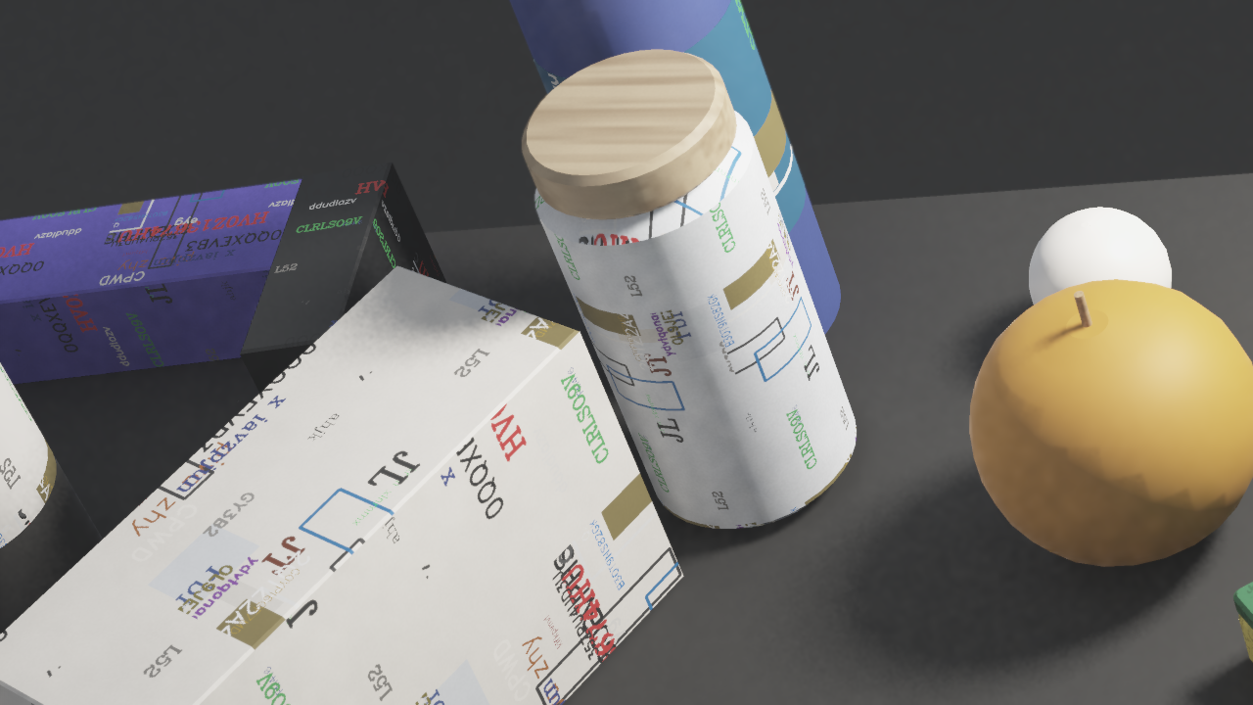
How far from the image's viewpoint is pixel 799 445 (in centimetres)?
85.7

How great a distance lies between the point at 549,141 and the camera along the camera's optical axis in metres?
0.814

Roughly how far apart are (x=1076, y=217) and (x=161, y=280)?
0.300 meters

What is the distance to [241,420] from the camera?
82.8 centimetres

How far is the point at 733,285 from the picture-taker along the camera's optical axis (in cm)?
82.0

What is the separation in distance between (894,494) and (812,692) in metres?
0.073

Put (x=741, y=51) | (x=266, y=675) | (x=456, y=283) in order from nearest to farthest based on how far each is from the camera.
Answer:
(x=266, y=675) < (x=741, y=51) < (x=456, y=283)

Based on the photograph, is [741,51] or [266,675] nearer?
[266,675]

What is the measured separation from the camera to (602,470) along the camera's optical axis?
83.3 centimetres

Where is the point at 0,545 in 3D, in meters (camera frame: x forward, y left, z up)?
(0.909, 0.182, -0.056)

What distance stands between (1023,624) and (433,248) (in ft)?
0.939

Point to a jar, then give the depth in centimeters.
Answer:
(689, 288), 81.5 centimeters

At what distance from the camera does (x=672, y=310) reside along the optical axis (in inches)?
32.23

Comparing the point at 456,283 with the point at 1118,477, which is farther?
the point at 456,283

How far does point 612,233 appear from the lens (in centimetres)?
80.6

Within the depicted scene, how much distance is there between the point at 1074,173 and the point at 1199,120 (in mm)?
89

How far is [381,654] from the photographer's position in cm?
79.1

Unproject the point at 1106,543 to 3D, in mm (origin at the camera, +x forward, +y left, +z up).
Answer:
(790, -121, -48)
